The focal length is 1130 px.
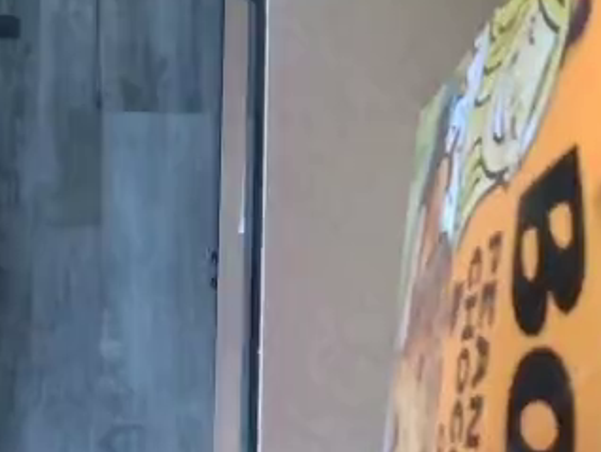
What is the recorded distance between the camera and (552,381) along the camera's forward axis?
5.02 inches

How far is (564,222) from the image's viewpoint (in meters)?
0.130

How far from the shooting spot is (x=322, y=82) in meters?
0.269

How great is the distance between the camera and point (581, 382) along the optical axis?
0.119 meters

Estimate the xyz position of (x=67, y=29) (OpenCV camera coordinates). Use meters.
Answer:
(-0.196, -0.167, 0.987)

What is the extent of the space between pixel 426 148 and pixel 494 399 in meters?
0.107

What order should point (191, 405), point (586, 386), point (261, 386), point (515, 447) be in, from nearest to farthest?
point (586, 386)
point (515, 447)
point (261, 386)
point (191, 405)

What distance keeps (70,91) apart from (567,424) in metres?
0.896

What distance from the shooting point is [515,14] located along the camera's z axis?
0.588ft

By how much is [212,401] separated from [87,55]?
0.310 meters

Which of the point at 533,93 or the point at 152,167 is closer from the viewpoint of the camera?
the point at 533,93

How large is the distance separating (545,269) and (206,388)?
32.61 inches

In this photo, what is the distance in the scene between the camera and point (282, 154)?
0.265 meters

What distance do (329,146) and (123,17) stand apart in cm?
75.9

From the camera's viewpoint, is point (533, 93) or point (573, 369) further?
point (533, 93)

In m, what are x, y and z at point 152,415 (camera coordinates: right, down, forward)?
(-0.119, 0.153, 0.940)

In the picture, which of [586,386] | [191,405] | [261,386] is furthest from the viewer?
[191,405]

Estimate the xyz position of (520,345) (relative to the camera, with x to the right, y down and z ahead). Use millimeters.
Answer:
(27, 15, 140)

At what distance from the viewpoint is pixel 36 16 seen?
3.238ft

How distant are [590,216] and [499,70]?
64 millimetres

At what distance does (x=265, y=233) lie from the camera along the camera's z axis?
0.263 meters

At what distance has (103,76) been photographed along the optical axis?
0.983m

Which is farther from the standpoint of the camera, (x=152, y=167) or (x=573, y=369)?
(x=152, y=167)
